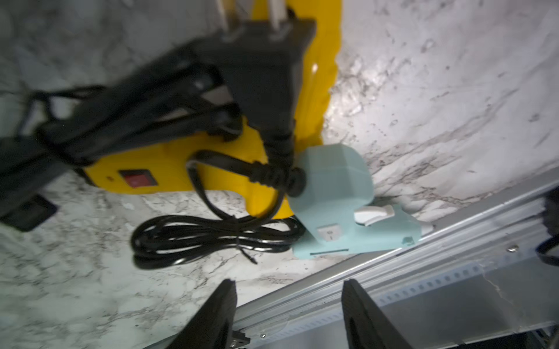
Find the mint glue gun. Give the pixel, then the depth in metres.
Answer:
(333, 181), 0.069 metres

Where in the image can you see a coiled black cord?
(211,238)

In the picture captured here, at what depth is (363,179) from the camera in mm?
72

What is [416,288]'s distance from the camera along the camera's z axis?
25.6cm

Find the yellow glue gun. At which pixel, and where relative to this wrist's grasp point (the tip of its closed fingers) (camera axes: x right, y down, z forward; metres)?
(169, 169), offset (-0.053, -0.054, -0.007)

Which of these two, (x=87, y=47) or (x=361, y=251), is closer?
(x=87, y=47)

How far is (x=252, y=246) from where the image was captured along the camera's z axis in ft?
0.367

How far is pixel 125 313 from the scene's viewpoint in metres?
0.251

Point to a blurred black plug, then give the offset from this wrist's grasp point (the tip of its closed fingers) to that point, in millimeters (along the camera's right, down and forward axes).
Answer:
(265, 69), offset (-5, -74, -50)

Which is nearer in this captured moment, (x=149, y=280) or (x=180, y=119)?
(x=180, y=119)

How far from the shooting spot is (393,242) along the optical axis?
0.134 m

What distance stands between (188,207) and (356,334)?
120 mm

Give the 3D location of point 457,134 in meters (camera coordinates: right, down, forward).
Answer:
(0.102, -0.025, 0.116)

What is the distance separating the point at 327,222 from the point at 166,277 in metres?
0.200

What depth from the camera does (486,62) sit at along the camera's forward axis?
9.2cm

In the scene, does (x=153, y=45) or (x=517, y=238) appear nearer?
(x=153, y=45)

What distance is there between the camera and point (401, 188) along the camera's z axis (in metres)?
0.142

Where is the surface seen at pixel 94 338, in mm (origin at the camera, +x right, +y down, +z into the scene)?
(-301, 236, 307)

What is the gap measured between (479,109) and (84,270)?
0.323 meters

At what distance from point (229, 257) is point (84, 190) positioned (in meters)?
0.115

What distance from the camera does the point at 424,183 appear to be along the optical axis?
0.140 meters
